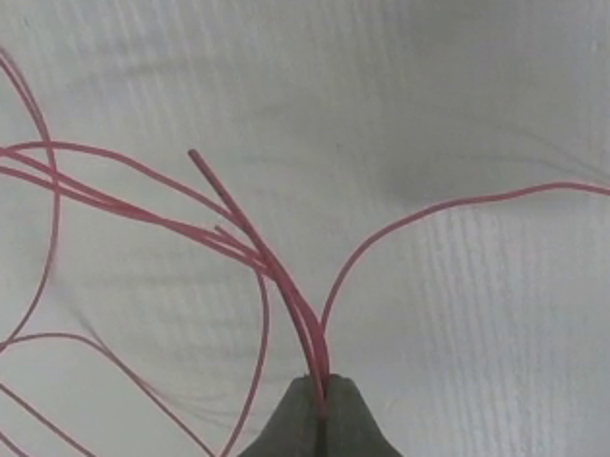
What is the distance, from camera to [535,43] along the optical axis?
0.166 m

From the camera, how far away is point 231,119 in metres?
0.192

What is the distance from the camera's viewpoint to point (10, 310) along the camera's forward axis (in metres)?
0.237

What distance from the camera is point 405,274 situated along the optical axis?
196mm

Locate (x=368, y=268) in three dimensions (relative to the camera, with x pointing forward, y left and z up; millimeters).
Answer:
(198, -17, -11)

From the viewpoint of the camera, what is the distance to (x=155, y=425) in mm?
240

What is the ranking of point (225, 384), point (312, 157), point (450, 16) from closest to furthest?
1. point (450, 16)
2. point (312, 157)
3. point (225, 384)

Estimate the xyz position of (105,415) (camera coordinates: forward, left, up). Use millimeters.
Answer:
(244, 65, -61)

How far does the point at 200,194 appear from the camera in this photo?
202 millimetres

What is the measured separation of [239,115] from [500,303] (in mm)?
81

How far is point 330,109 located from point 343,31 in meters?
0.018

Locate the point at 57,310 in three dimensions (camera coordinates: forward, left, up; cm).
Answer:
(23.2, 7.6, -2.6)

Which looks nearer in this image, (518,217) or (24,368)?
(518,217)

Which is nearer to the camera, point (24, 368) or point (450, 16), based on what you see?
point (450, 16)

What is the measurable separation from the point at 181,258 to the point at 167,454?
7.4 centimetres

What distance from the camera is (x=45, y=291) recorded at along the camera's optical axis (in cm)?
23.0

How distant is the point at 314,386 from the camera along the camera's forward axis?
137mm

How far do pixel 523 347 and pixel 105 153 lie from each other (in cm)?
12.2

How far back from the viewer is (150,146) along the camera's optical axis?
0.201m

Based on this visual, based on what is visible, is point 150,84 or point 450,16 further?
point 150,84

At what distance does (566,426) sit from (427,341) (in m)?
0.046

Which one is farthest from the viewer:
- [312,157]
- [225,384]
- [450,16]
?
[225,384]

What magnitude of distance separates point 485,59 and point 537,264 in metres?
0.051
